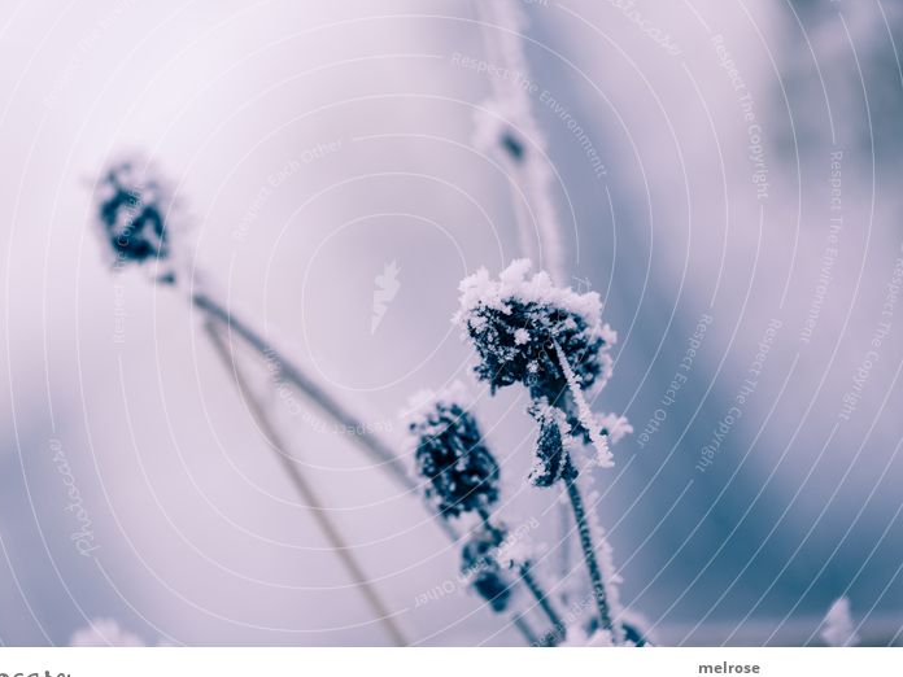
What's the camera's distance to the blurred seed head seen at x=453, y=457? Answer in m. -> Maybe 0.099 m.
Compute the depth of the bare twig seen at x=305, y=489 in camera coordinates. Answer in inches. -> It's about 3.9 in away.
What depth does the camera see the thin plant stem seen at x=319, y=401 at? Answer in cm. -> 10.0 cm.
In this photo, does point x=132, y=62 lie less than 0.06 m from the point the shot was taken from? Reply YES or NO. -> NO
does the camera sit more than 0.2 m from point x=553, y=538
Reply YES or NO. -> NO
